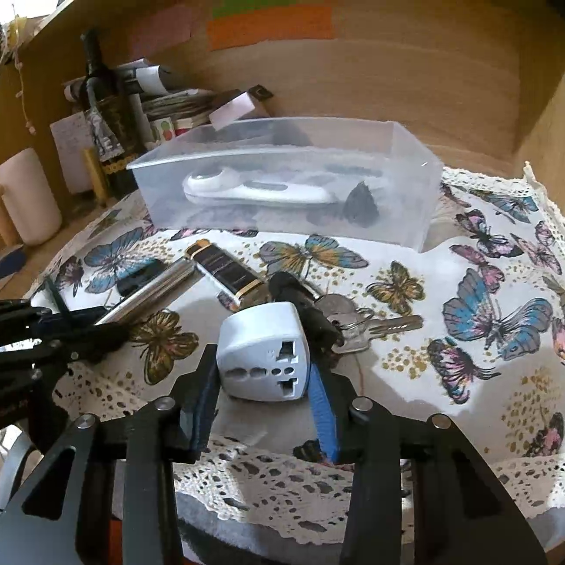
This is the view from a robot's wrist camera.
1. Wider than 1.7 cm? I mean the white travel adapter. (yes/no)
yes
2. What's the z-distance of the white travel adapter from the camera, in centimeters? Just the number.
9.8
